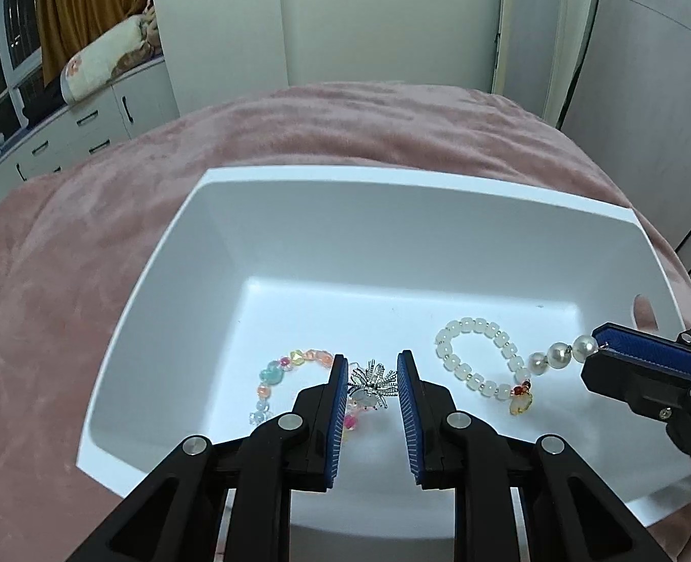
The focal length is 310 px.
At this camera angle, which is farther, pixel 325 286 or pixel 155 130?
pixel 155 130

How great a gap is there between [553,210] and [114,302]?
0.35 meters

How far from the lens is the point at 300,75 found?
36.16 inches

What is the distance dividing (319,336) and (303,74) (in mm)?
1049

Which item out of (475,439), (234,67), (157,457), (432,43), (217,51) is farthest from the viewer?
(432,43)

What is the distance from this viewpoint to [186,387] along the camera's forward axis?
16.6 centimetres

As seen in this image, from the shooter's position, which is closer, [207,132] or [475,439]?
[475,439]

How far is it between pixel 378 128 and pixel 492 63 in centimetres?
113.6

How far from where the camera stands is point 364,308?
0.737 feet

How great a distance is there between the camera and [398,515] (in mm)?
141

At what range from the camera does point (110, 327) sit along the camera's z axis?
218 mm

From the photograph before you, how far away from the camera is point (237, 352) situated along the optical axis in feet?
0.69

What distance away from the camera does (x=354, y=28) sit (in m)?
0.81

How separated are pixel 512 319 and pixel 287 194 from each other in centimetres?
18.1

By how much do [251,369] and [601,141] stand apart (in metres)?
1.71

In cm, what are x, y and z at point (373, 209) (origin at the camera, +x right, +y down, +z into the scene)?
(1.6, -4.0, 17.1)

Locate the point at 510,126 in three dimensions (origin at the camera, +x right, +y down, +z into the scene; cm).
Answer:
(21.1, -20.3, 32.9)

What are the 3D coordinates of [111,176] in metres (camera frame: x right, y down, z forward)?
(-0.360, -0.158, 0.358)

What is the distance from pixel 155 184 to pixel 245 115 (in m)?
0.16

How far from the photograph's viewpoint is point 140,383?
125mm

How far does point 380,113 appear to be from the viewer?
1.193 ft

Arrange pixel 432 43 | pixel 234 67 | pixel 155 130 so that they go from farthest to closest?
pixel 432 43 → pixel 234 67 → pixel 155 130

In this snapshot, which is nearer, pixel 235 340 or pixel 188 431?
pixel 188 431
